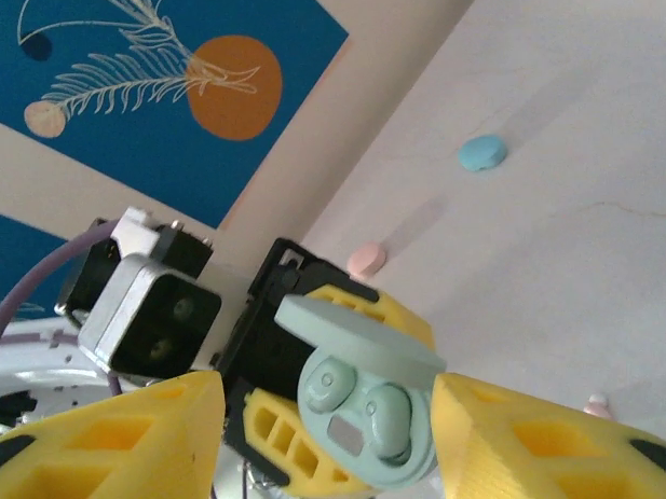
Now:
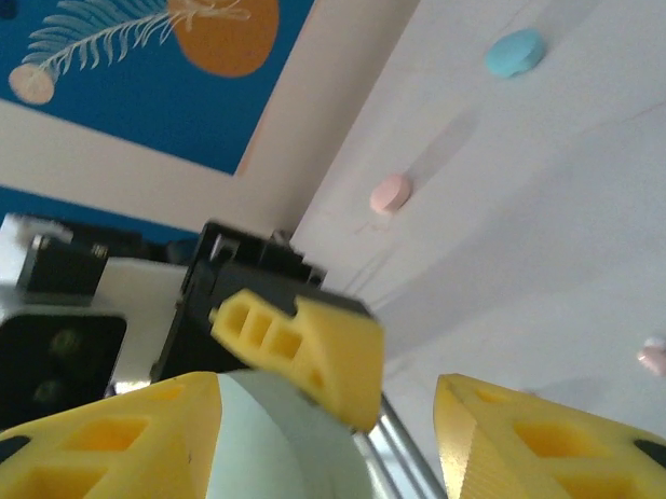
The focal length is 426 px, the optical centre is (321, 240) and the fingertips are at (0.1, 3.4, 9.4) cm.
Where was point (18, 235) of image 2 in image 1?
[145, 221]
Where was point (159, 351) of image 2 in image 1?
[224, 341]
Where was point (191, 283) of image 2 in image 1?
[269, 282]
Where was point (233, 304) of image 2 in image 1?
[318, 294]
